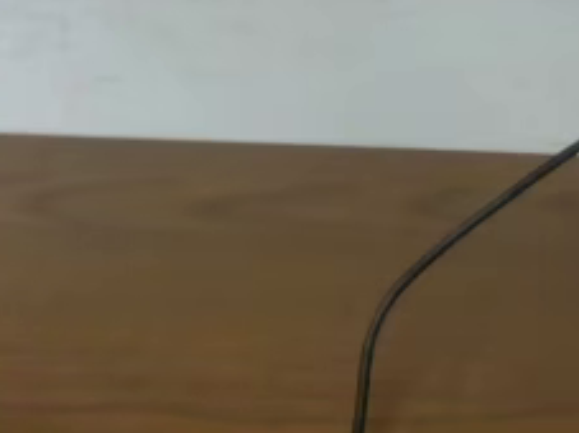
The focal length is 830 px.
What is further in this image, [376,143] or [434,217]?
[376,143]

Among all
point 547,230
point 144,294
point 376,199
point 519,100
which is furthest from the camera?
point 519,100

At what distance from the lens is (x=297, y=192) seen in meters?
0.56

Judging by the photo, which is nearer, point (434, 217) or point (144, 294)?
point (144, 294)

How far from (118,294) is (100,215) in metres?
0.10

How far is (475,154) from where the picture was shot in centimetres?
60.5

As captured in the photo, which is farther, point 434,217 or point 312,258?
point 434,217

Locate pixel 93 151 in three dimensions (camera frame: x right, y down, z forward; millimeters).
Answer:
(-131, -44, 632)

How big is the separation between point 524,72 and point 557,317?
226mm

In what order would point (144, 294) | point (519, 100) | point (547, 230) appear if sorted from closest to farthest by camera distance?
point (144, 294)
point (547, 230)
point (519, 100)

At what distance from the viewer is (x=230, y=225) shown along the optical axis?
0.52 meters

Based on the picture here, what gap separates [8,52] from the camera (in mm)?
634

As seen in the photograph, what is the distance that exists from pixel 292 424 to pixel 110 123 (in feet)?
1.15

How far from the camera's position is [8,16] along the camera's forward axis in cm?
62.3

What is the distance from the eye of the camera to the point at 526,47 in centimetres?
56.7

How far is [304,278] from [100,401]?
127 mm

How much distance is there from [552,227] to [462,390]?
0.17m

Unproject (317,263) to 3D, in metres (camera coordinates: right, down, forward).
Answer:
(0.018, 0.027, 0.477)

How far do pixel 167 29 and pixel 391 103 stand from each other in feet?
0.52

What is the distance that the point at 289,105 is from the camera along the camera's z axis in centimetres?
61.7

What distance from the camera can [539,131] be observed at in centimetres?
59.2

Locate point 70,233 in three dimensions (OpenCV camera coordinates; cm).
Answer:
(-12.2, 1.1, 52.4)

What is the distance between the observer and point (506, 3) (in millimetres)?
557
